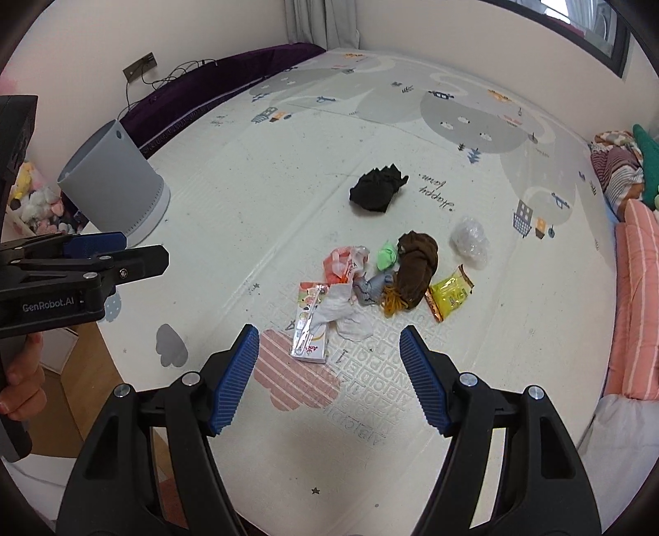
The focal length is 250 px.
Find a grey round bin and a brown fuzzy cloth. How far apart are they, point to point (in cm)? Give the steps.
Grey round bin: pixel (115, 207), depth ≈ 42.4 cm
Brown fuzzy cloth: pixel (417, 248), depth ≈ 37.5 cm
Offset in the image plane ≈ 64.6 cm
Depth offset = 42.4 − 37.5 = 4.9 cm
Distance = √(offset in the image plane² + depth offset²) = √(64.6² + 4.9²) = 64.8 cm
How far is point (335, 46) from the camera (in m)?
1.140
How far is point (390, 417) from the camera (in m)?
0.319
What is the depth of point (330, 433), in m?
0.317
